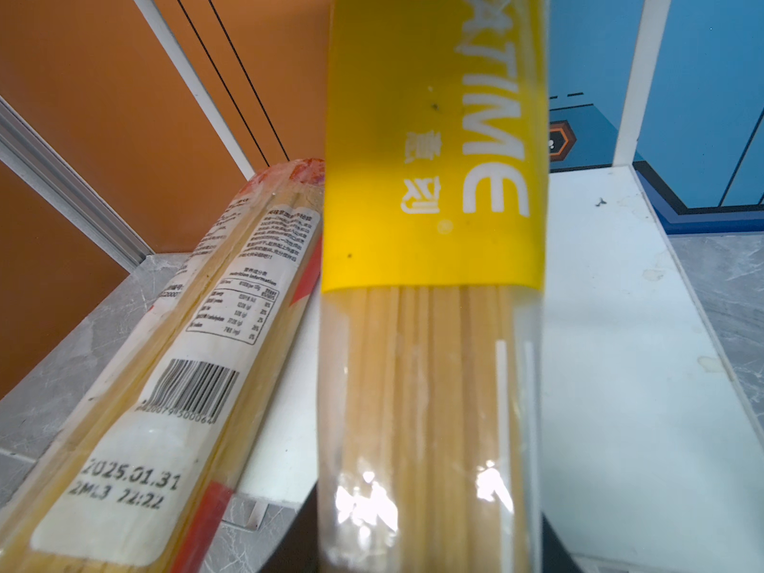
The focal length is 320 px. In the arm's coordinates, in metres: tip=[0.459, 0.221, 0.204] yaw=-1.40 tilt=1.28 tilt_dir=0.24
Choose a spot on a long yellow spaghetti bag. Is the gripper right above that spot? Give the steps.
Long yellow spaghetti bag: pixel (123, 506)
Going straight down, the gripper lands at: (443, 488)
Offset right in the image ~ -0.095 m
Offset up in the image ~ -0.009 m
Image right, in the arm's axes = (cos(yaw), sin(yaw)) = (cos(-1.40), sin(-1.40)) = (0.170, -0.985)
Image up, in the arm's axes = (-sin(yaw), cos(yaw)) = (0.985, 0.170)
Move = offset right * image right + offset up * image up = -0.095 * (0.170, -0.985) + (-0.009) * (0.985, 0.170) = (-0.025, 0.092) m
New position = tip + move = (0.459, 0.221) + (-0.025, 0.092) = (0.434, 0.313) m
Length of the move = sqrt((-0.025)**2 + 0.092**2) = 0.095 m
Lined up (within 0.02 m)? 0.095 >= 0.02, so no
